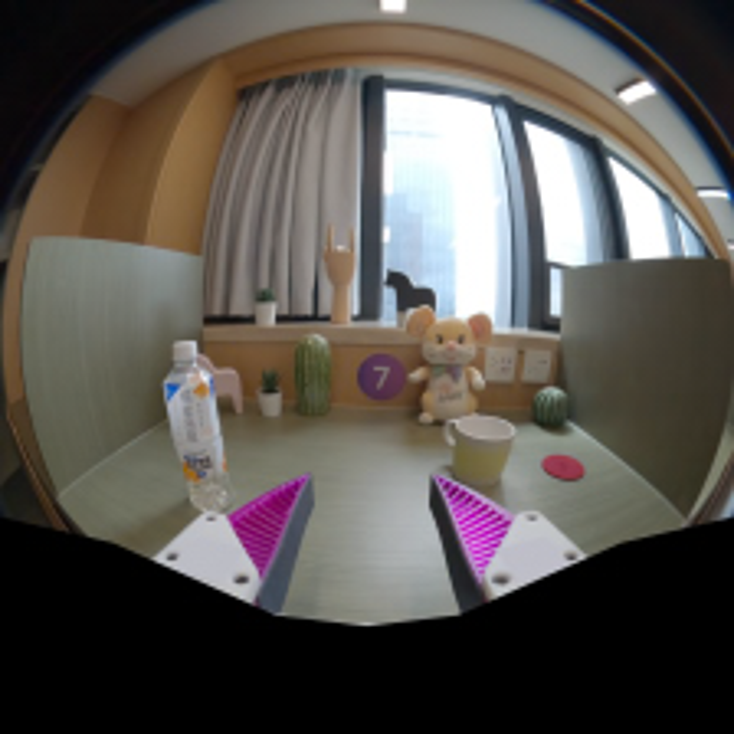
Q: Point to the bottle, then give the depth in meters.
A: (194, 417), 0.270 m
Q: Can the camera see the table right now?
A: Yes.
